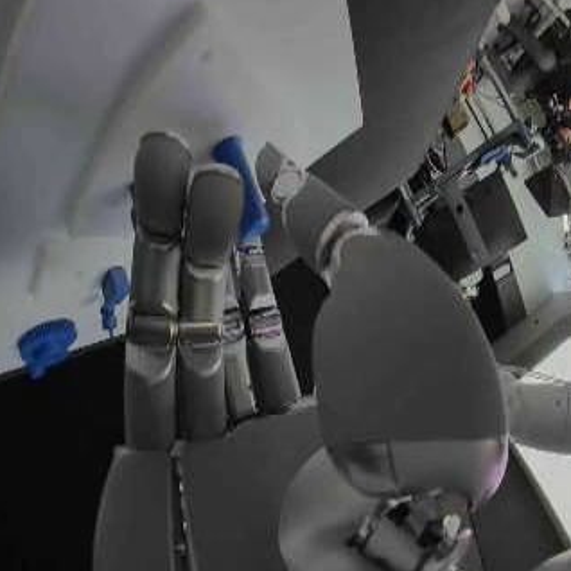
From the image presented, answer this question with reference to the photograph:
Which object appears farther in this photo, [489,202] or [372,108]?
[489,202]

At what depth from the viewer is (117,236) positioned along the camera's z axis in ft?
0.43

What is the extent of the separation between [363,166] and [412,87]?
0.13 m

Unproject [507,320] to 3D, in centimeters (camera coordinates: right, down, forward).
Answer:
(274.1, 39.1, 221.1)

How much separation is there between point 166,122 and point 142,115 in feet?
0.04

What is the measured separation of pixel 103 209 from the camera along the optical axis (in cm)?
10.5

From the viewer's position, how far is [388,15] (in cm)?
9.1

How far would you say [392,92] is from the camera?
0.17 m

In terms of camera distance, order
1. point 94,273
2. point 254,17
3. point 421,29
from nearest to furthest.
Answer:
1. point 254,17
2. point 421,29
3. point 94,273

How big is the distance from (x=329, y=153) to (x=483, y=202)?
1.07 meters

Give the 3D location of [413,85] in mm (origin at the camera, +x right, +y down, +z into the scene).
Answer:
(112, -142, 165)

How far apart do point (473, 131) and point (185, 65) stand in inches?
120.90

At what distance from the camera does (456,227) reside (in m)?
0.92

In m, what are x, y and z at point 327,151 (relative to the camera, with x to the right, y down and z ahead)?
(0.038, -0.099, 0.207)

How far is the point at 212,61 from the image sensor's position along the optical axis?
7.6cm

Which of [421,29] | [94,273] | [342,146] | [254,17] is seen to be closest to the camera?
[254,17]

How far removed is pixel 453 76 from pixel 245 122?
22.6cm

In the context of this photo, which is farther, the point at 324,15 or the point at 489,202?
the point at 489,202

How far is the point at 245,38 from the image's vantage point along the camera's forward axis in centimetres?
7.4

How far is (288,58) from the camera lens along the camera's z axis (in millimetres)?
93

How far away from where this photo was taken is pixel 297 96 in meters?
0.12

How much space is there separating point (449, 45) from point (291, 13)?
157 millimetres

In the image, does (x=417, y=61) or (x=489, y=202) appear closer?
(x=417, y=61)
